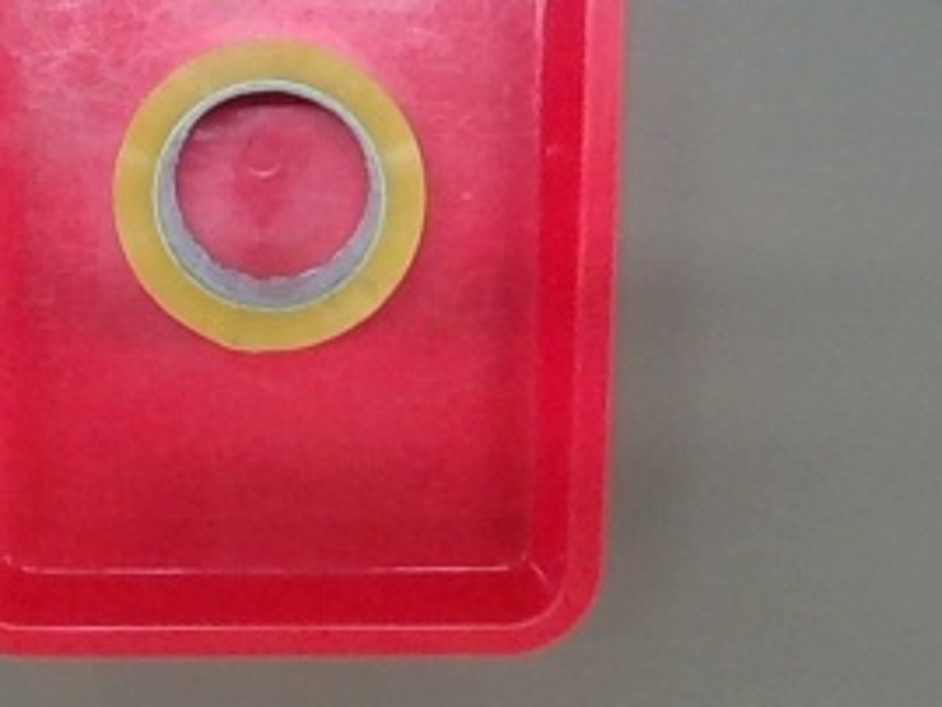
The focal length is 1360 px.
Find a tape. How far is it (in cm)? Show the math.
Pixel: (246, 313)
Edge pixels: (254, 42), (285, 348)
Size in the image = √((285 - 254)² + (348 - 42)²) = 308 px
Physical size ≈ 11.2 cm
Depth = focal length × physical size / size in the image = 1360 × 11.2 / 308 = 49.5 cm
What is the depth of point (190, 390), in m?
0.544
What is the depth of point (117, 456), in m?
0.549
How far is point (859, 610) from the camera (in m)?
0.559
